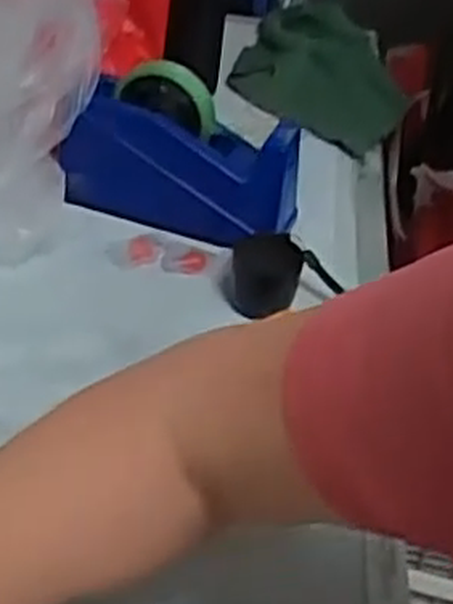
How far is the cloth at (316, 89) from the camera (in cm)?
102.3
